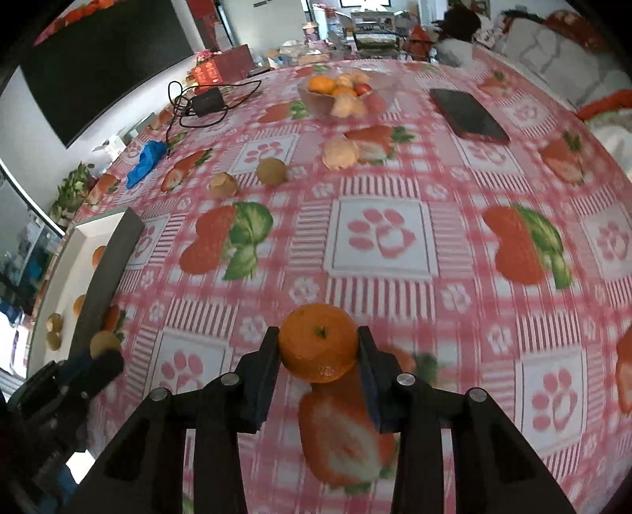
Operator: If something were placed exactly halfway between the blue glove and the orange at 319,334, would it appear to the left of the blue glove?
Robot: no
Operator: If you stuck a marker halfway between the orange at 319,334 and the blue glove, which side of the marker would the blue glove be on, right or left?
Robot: left
Operator: For an observer way out past the blue glove and the orange at 319,334, facing the camera, which would be the background object, the blue glove or the orange at 319,334?
Robot: the orange
